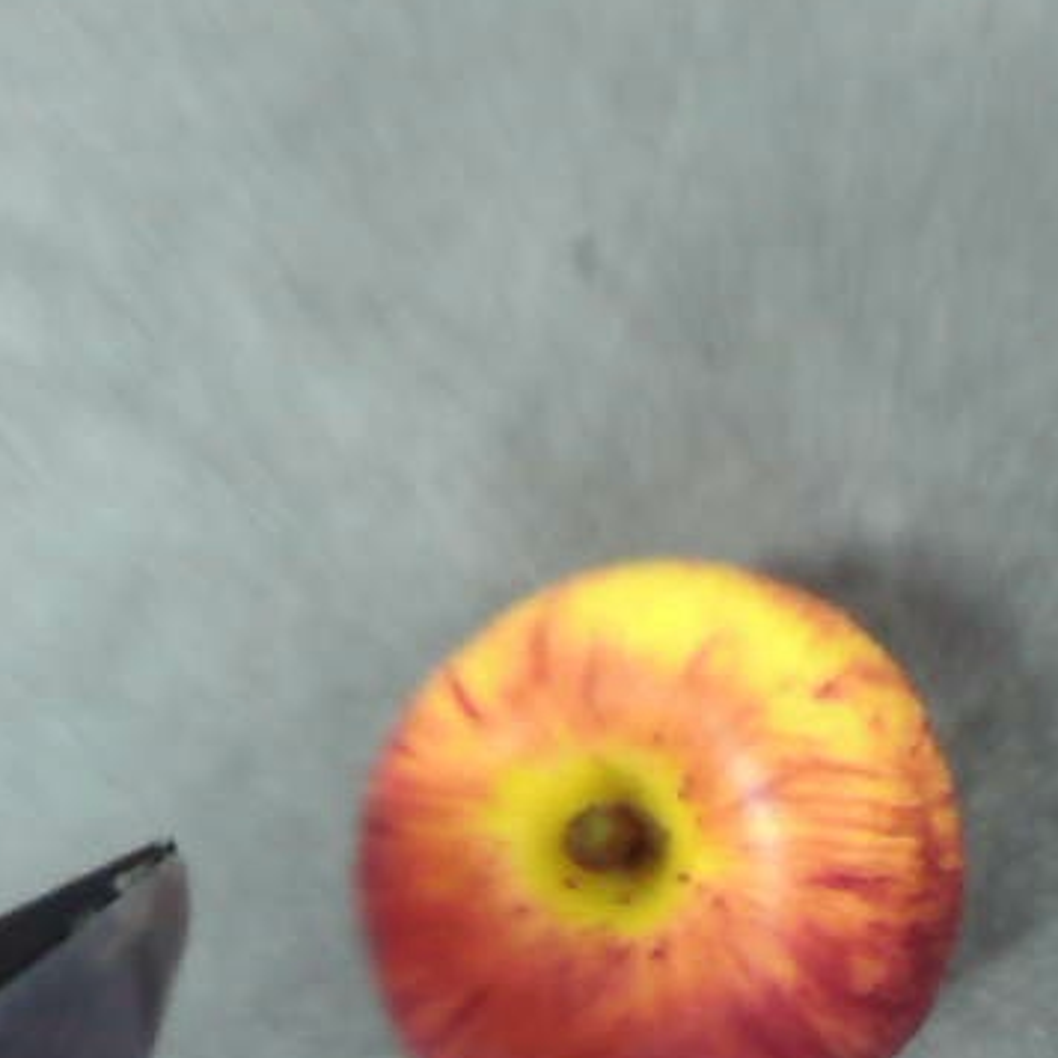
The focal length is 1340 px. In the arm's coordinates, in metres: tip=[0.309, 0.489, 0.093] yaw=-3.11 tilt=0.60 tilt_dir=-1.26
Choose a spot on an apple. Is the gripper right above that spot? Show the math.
Apple: pixel (661, 860)
Going straight down, the gripper lands at: (681, 881)
Error right in the picture ≈ -0.003 m
Error up in the picture ≈ 0.002 m
Picture right, in the arm's axes = (cos(yaw), sin(yaw)) = (cos(-3.11), sin(-3.11)) = (-1.000, -0.032)
Picture up, in the arm's axes = (-sin(yaw), cos(yaw)) = (0.032, -1.000)
Move = error right × picture right + error up × picture up = -0.003 × (-1.000, -0.032) + 0.002 × (0.032, -1.000) = (0.003, -0.002) m
Goal = tip + move = (0.309, 0.489) + (0.003, -0.002) = (0.312, 0.487) m
Length of the move = √(0.003² + (-0.002)²) = 0.004 m
Lined up (within 0.02 m)? 0.004 < 0.02, so yes
